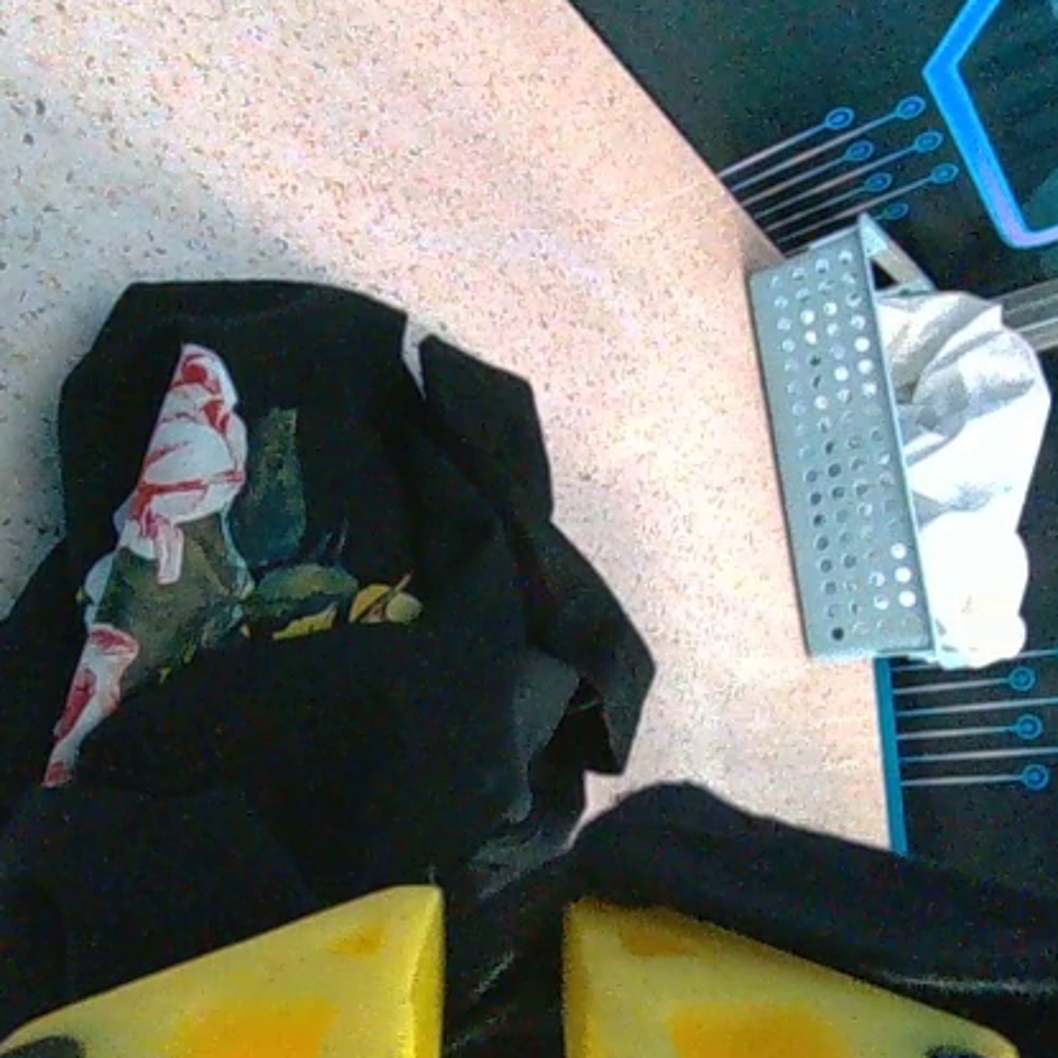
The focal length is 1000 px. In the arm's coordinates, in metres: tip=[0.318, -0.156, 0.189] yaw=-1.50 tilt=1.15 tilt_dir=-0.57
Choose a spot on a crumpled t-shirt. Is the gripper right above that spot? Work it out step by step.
Crumpled t-shirt: at (312, 730)
Spot straight below the gripper: (502, 939)
Error right in the picture: about 0.065 m, ignoring height (the point only appears left of the landing spot because of the viewpoint)
Error up in the picture: about 0.041 m
Picture right, in the arm's axes = (cos(yaw), sin(yaw)) = (cos(-1.50), sin(-1.50)) = (0.071, -0.997)
Picture up, in the arm's axes = (-sin(yaw), cos(yaw)) = (0.997, 0.071)
Move = error right * picture right + error up * picture up = 0.065 * (0.071, -0.997) + 0.041 * (0.997, 0.071) = (0.045, -0.062) m
Goal = tip + move = (0.318, -0.156) + (0.045, -0.062) = (0.363, -0.218) m
Distance to move = sqrt(0.045^2 + (-0.062)^2) = 0.077 m
Lined up (within 0.02 m)? 0.077 >= 0.02, so no
